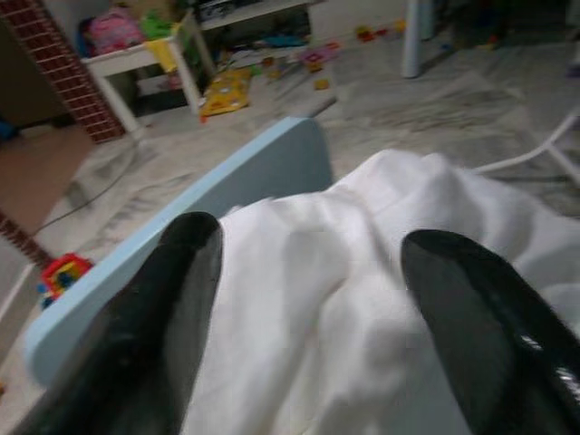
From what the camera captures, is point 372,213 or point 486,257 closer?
point 486,257

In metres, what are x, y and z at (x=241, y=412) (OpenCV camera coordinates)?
(-0.022, 0.082, 0.155)

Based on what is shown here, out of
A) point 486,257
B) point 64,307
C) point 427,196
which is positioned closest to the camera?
point 486,257

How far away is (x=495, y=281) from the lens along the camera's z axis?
70mm

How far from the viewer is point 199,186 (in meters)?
0.356

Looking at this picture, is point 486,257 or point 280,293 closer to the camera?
point 486,257

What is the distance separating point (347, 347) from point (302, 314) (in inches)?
0.99

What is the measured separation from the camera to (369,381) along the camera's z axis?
14.8 cm

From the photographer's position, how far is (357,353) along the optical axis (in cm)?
15.1

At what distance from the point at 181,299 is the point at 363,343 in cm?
10.4

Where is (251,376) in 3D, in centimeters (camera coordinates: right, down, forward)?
(-1.8, 6.9, 16.0)

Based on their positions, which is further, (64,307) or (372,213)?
(64,307)

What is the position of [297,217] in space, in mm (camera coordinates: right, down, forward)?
(2, 0, 209)

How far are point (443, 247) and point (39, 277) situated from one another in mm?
1454

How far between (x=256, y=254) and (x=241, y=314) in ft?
0.108

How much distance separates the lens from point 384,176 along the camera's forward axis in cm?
22.5

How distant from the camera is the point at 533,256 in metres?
0.192

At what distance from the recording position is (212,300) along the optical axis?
0.096 metres

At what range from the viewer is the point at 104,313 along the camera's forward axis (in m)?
0.062

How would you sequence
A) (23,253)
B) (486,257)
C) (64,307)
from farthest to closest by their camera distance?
(23,253), (64,307), (486,257)

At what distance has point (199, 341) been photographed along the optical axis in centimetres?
7.9

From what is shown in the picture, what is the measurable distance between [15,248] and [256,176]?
1157 mm

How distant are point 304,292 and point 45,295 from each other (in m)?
1.353
